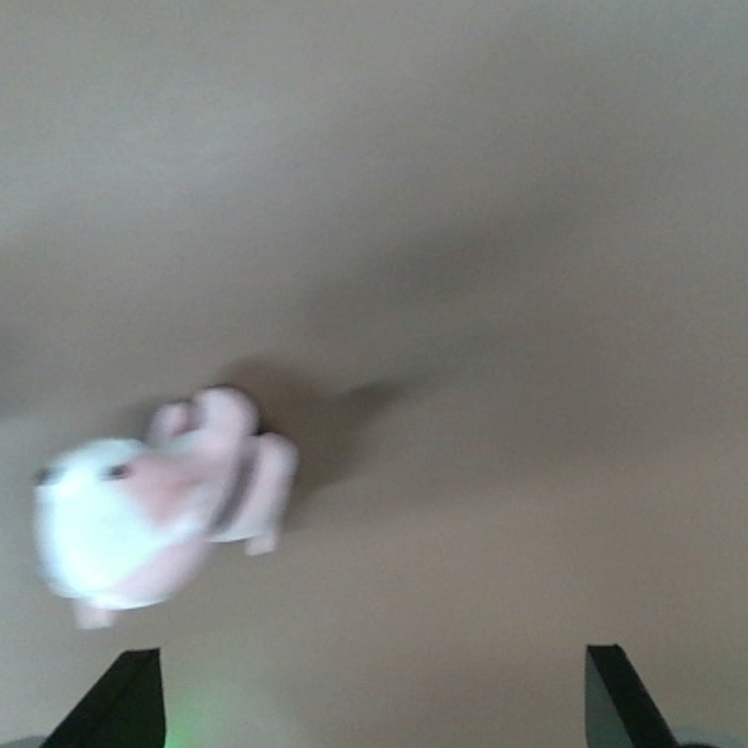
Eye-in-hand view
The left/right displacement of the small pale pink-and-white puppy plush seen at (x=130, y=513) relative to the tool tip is 16.5cm to the left.
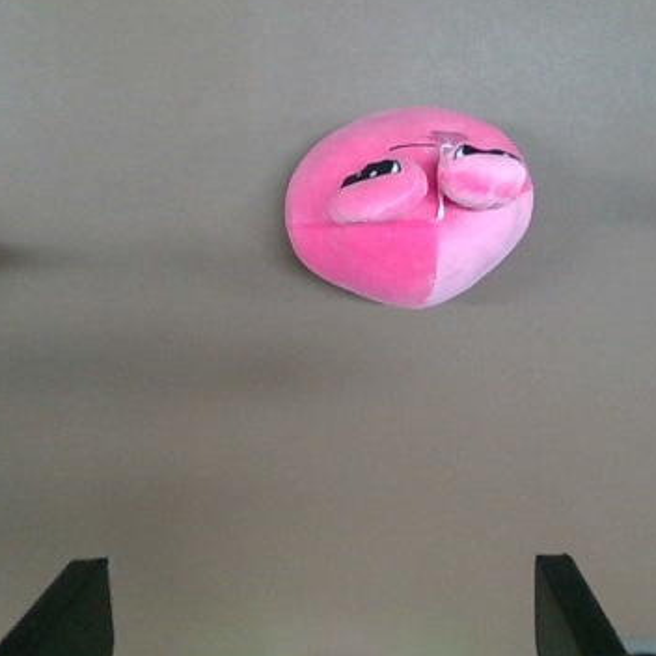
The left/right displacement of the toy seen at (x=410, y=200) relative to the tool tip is 3.8cm to the right.
